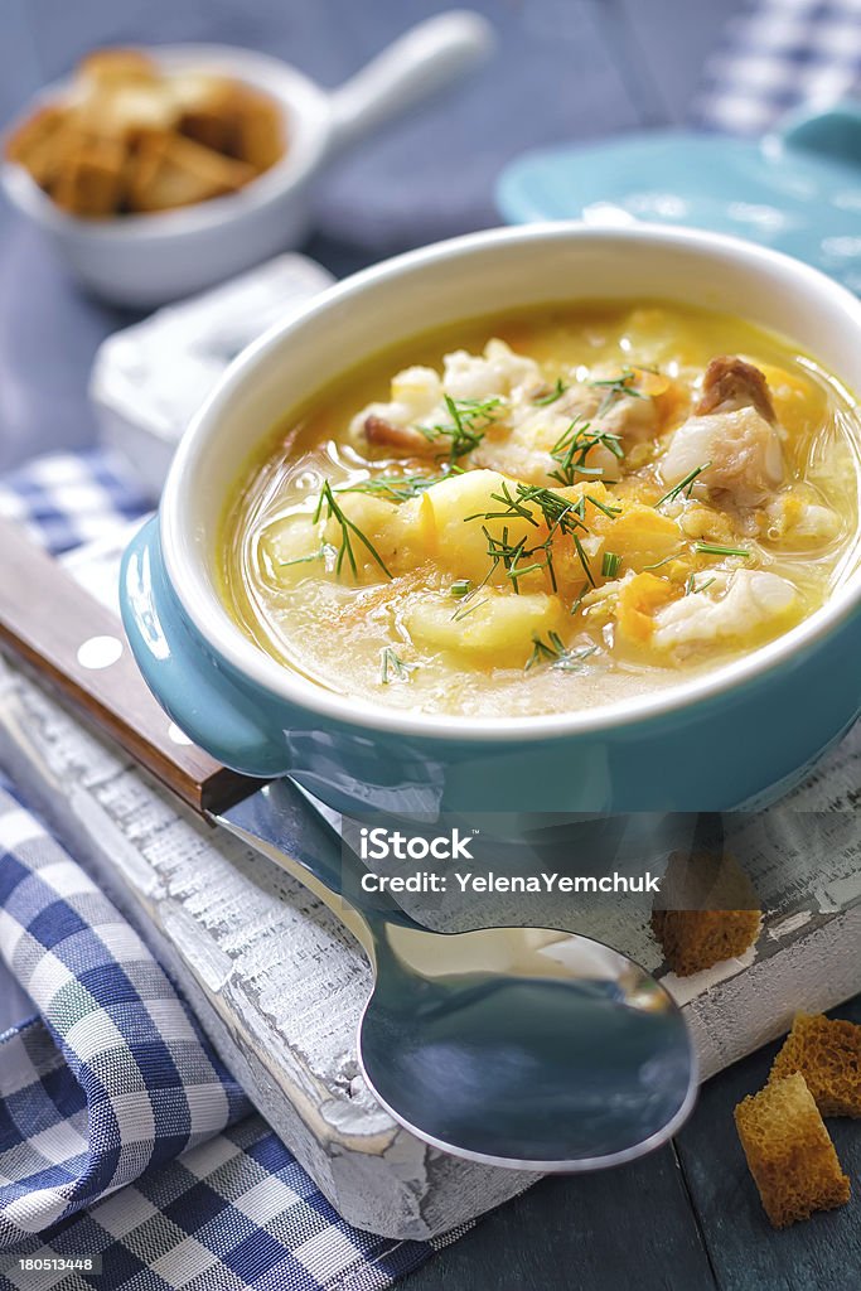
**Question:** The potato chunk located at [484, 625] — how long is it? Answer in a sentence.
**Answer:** I'd guess 0.9 inches.

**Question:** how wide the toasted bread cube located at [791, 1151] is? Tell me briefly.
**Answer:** Roughly 0.5 inches.

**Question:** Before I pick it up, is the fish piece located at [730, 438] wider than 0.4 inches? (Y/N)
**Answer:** Y

